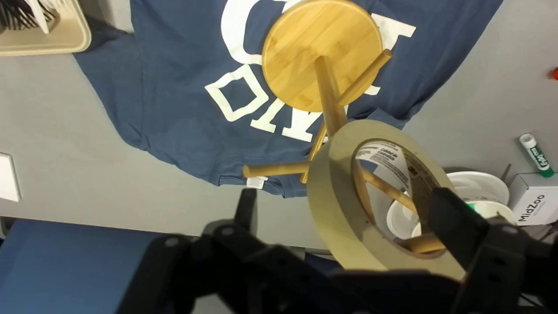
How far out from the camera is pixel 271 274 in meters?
0.087

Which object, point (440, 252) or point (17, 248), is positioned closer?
point (440, 252)

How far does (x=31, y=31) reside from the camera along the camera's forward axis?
1.316 feet

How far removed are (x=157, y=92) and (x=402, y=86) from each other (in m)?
0.366

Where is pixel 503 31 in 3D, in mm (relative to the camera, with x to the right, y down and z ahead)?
(292, -165, 418)

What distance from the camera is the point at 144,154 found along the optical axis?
0.577 m

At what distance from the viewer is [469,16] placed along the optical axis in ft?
1.316

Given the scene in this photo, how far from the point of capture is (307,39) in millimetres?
420

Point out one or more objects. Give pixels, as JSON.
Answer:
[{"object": "beige masking-tape ring", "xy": [336, 196]}]

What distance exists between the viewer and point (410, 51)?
0.435m

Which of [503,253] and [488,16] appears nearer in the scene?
[503,253]

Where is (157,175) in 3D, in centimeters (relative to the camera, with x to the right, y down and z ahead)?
(-23.6, 3.5, 61.5)

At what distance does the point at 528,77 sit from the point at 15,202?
0.959 m

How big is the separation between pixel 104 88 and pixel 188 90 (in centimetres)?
12.4

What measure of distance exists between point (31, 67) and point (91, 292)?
0.654m

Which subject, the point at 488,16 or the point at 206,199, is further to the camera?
the point at 206,199

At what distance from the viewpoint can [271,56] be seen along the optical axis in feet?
1.426

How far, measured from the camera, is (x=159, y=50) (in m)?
0.439
